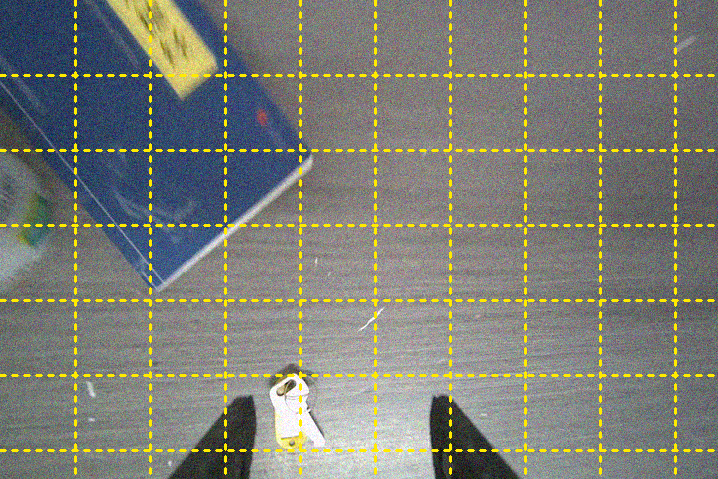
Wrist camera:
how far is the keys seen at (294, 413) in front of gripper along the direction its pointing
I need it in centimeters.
7.4 cm
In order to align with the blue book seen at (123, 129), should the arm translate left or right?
left
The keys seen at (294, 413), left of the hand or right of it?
left
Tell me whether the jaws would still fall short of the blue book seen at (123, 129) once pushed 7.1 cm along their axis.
yes
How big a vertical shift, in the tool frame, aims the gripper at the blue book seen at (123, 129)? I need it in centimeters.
up by 6.6 cm
